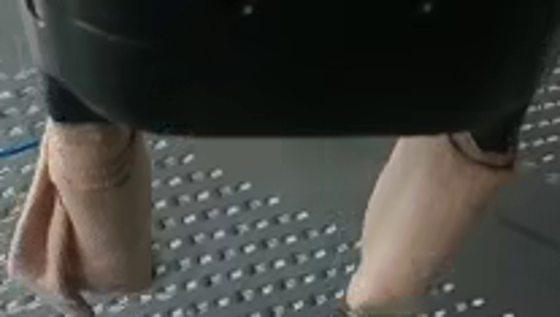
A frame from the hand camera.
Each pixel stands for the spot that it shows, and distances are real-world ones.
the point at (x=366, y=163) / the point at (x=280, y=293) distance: 121 millimeters
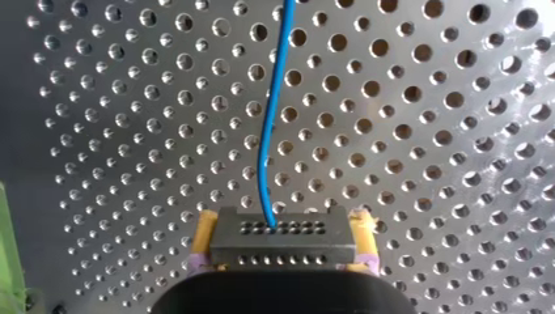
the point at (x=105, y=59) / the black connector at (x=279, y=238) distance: 167 millimeters
